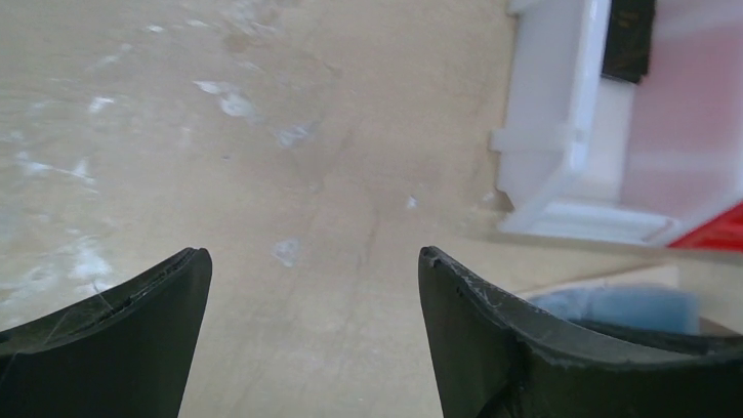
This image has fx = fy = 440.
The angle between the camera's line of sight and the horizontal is 72°.
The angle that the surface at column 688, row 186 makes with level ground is 89°.
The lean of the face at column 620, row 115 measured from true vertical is 88°.
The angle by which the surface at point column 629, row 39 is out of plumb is 89°.
